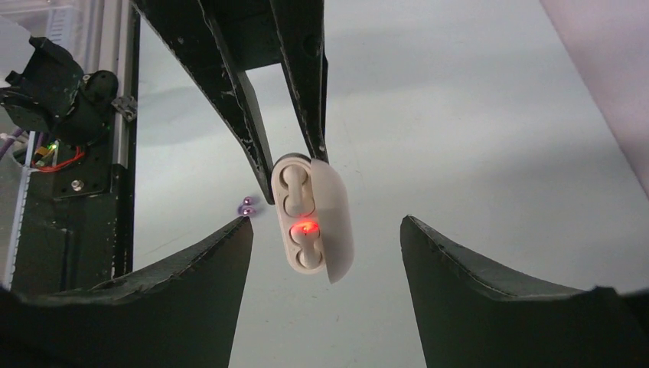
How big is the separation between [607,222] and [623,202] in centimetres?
4.4

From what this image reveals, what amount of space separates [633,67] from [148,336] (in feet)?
2.131

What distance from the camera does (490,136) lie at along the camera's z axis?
49.0 centimetres

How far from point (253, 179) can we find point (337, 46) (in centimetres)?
26.7

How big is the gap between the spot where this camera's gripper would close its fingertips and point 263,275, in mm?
288

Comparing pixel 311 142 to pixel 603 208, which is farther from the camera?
pixel 603 208

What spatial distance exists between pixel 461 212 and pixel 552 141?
0.632 ft

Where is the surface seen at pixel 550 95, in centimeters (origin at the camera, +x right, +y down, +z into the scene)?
(35.7, -14.3, 52.1)

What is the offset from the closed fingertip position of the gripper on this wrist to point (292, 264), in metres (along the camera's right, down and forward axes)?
(-0.018, 0.026, 0.031)

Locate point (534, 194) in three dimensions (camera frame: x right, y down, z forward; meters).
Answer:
(0.291, 0.013, 0.459)

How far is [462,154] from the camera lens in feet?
1.569

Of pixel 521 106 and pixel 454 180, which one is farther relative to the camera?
pixel 521 106

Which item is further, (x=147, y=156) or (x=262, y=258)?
(x=147, y=156)

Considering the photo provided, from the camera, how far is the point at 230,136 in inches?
18.82

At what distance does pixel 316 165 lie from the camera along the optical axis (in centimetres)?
15.8

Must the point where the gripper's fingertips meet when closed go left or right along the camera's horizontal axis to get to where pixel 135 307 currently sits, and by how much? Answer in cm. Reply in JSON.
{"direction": "left", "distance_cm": 3.4}

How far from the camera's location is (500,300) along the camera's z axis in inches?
2.53

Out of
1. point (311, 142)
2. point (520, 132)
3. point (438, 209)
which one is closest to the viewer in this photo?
point (311, 142)

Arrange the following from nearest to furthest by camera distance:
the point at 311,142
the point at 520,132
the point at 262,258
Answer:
1. the point at 311,142
2. the point at 262,258
3. the point at 520,132

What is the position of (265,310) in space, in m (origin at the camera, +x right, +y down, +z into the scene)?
(-0.075, 0.151, 0.395)

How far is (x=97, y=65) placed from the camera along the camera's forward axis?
0.516 metres

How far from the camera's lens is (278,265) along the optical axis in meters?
0.415

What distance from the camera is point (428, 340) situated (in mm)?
110

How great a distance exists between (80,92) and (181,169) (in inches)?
6.17

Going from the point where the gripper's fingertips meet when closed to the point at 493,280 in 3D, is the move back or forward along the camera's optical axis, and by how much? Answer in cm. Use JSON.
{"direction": "back", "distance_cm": 7.2}

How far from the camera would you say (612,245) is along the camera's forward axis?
436 mm

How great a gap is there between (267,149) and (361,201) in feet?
0.927
